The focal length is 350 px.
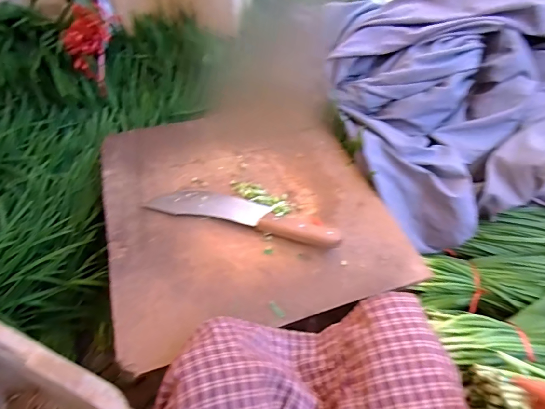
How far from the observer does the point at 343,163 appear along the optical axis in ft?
2.054

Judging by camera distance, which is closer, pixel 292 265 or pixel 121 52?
pixel 292 265

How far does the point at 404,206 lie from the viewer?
58.8 centimetres

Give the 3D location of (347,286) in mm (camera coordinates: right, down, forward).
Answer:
(103, 112, 475)

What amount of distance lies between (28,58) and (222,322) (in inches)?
24.32

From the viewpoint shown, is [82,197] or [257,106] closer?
[82,197]

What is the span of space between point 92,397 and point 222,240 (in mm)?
240

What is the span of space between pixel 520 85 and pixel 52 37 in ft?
2.793

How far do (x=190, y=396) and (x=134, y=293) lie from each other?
18.3 cm

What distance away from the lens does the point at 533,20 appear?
0.576 m

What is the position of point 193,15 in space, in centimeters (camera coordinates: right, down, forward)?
(-16.9, -40.6, 74.7)

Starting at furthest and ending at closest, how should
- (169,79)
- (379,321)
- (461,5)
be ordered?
(169,79)
(461,5)
(379,321)

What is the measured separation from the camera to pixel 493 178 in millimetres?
567

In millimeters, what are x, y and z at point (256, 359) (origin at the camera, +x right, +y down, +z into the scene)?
(-16, 153, 345)

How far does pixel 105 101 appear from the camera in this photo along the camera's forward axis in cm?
75.3

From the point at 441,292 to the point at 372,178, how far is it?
0.225m

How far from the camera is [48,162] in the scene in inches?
25.94

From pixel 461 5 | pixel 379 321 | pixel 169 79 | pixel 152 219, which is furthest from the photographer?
pixel 169 79

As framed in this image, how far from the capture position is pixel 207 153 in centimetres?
63.5

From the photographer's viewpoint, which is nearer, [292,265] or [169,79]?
[292,265]

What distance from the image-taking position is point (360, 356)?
1.160ft

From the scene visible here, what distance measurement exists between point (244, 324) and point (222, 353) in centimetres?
6.9

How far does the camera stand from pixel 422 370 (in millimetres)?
327
